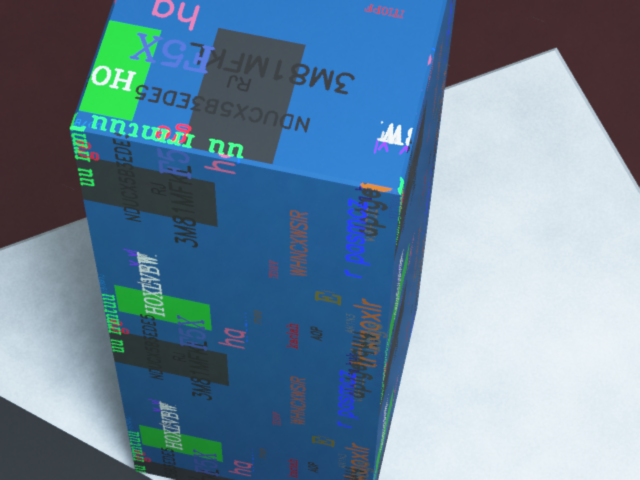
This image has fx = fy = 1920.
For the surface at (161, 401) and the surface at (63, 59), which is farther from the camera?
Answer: The surface at (63, 59).
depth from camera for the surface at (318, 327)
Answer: 47.4 centimeters.
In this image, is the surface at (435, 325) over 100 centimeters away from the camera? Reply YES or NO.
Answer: NO.
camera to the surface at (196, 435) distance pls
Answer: 55.3 centimeters.
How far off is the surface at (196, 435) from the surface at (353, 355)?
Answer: 8.7 centimeters.
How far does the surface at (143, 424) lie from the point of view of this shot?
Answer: 55.5 centimeters.
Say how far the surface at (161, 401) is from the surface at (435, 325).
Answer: 11.6 centimeters.
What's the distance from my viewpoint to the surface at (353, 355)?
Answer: 48.4 centimeters.
